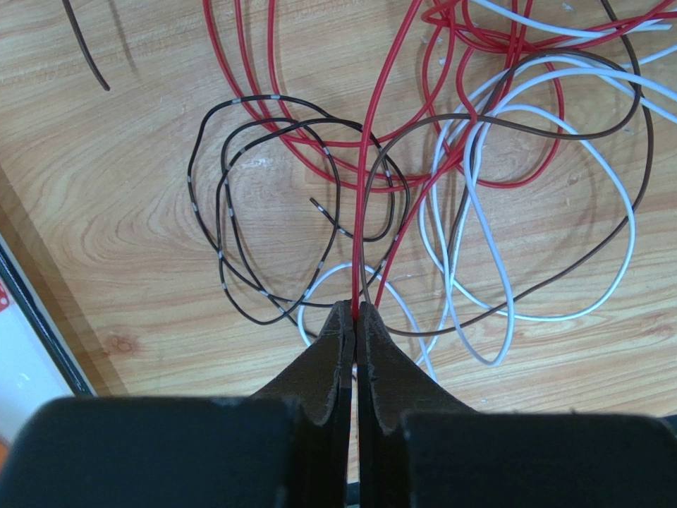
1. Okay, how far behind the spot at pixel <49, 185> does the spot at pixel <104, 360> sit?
32 mm
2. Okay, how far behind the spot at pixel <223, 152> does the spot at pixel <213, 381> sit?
42 mm
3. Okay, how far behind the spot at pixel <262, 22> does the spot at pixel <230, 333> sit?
49 mm
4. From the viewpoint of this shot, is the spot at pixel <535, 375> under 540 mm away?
yes
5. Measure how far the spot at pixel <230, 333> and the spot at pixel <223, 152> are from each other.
83 mm
